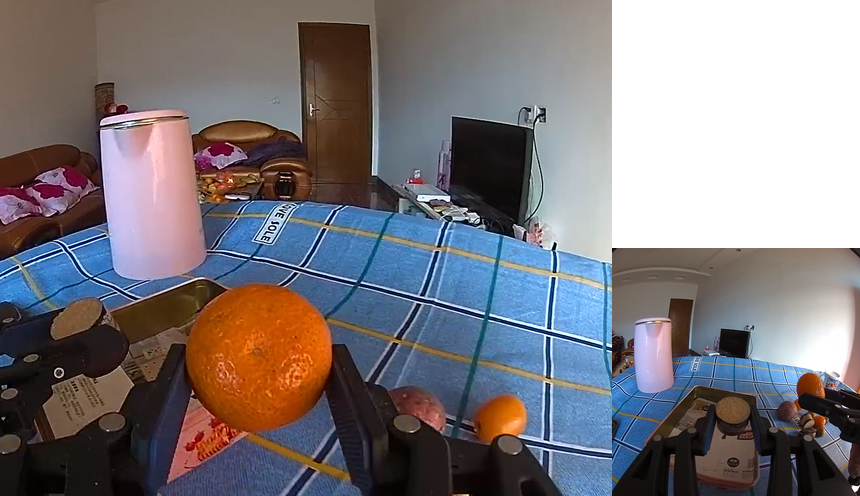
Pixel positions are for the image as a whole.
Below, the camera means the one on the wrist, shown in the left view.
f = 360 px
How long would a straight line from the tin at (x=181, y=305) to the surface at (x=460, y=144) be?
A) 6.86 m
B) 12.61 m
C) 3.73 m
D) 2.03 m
D) 2.03 m

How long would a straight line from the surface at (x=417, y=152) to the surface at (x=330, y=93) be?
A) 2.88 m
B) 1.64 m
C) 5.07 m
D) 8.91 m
B) 1.64 m

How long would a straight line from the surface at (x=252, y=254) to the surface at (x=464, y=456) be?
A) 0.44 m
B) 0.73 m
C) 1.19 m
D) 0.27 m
A) 0.44 m

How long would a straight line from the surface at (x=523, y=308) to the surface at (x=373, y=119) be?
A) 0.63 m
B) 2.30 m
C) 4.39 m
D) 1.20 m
C) 4.39 m

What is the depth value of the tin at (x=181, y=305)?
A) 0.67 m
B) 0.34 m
B) 0.34 m

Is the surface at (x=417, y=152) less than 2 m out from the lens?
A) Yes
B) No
B) No

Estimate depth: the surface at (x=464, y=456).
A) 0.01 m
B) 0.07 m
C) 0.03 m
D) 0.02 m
B) 0.07 m

